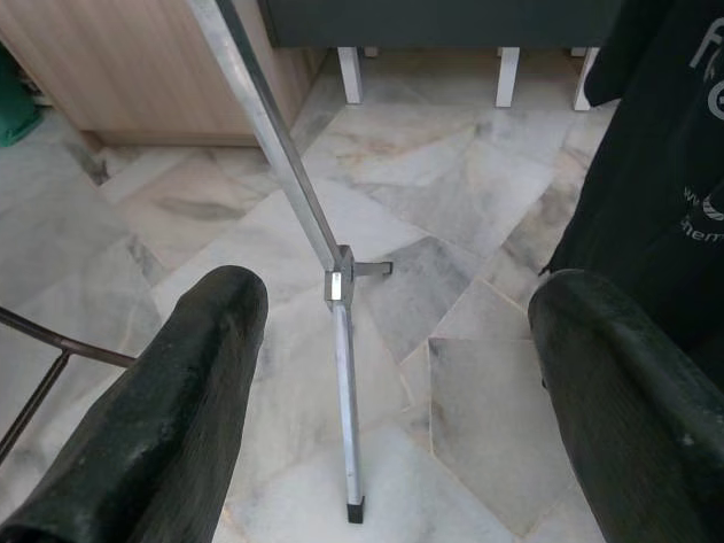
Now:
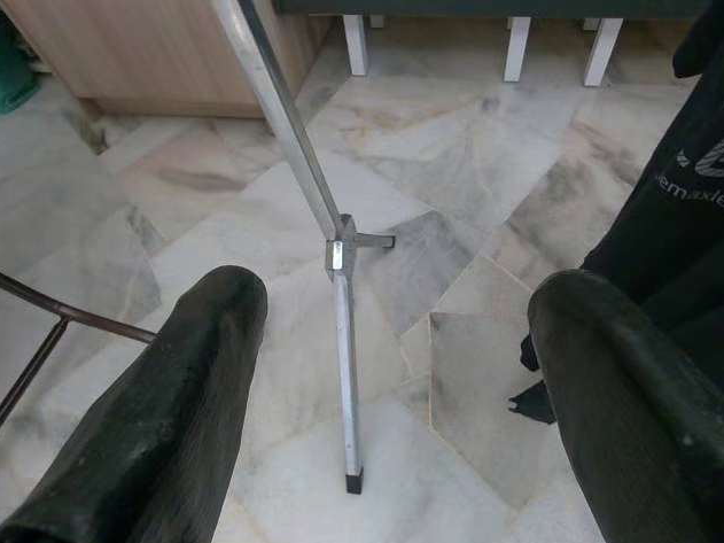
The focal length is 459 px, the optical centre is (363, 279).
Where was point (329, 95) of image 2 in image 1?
[326, 123]
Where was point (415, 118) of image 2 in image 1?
[410, 145]
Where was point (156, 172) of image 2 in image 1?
[156, 202]
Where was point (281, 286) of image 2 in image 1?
[281, 313]
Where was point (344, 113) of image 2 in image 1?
[340, 140]
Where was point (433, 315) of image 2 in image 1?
[431, 340]
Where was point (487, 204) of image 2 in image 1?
[482, 229]
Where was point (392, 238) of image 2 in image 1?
[390, 264]
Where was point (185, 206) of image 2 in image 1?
[185, 235]
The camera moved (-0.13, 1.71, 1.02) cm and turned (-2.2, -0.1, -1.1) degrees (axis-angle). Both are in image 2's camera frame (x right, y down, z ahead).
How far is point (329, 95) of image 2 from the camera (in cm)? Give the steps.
Same point in image 1: (326, 123)
Lens distortion: small
Corrected for the turn = (326, 123) rotated by (2.2, 0.1, 1.1) degrees = (330, 102)
Disparity in y = 102 − 95 = 7 px, too small to triangulate
Depth ≈ 118.2 cm
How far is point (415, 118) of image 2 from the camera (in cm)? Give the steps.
Same point in image 1: (410, 145)
Lens distortion: small
Corrected for the turn = (410, 145) rotated by (2.2, 0.1, 1.1) degrees = (414, 127)
Disparity in y = 127 − 118 = 9 px, too small to triangulate
Depth ≈ 109.7 cm
